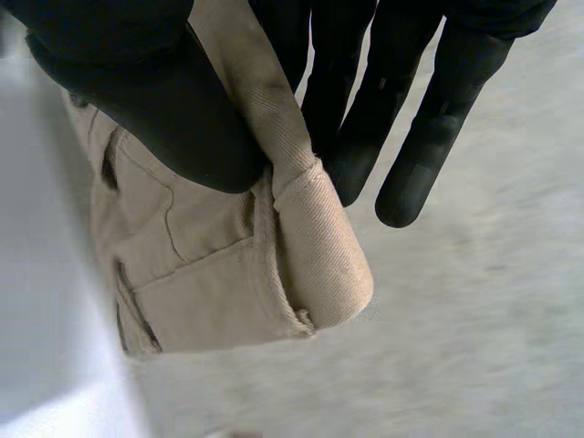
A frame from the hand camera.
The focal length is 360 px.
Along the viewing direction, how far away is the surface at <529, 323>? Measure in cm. The estimated depth of the surface at <529, 323> from the camera is 54.3 centimetres.
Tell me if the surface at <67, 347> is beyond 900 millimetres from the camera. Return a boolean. False
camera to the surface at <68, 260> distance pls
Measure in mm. From the lens, the surface at <68, 260> is about 526 millimetres away.
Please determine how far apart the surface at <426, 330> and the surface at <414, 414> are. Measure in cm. The distance of the surface at <426, 330> from the surface at <414, 414> is about 12.5 centimetres.
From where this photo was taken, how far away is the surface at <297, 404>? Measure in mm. The distance between the lens and the surface at <297, 404> is 542 millimetres.
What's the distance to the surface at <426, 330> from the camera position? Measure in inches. The camera is separated from the surface at <426, 330> by 21.6 inches.
